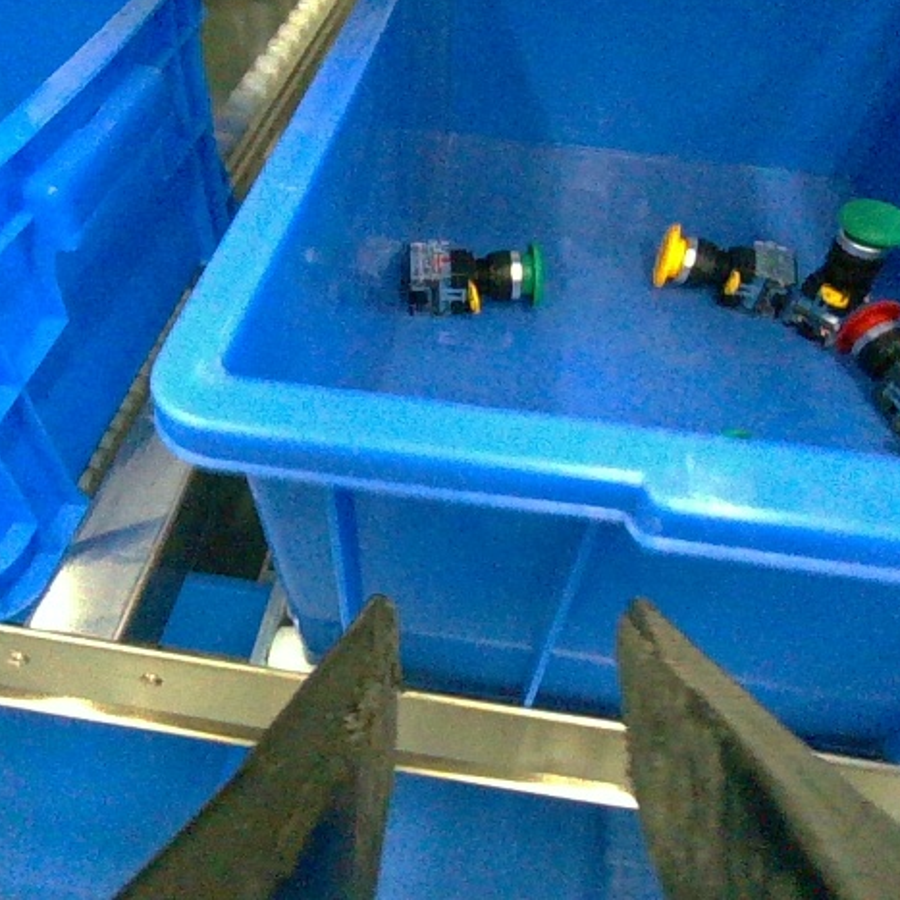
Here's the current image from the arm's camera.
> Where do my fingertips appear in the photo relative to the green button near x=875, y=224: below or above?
below
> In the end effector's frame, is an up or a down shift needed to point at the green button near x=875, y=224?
down
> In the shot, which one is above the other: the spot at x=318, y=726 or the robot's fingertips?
the robot's fingertips
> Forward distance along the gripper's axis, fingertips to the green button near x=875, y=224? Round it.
34 cm
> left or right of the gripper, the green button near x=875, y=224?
right
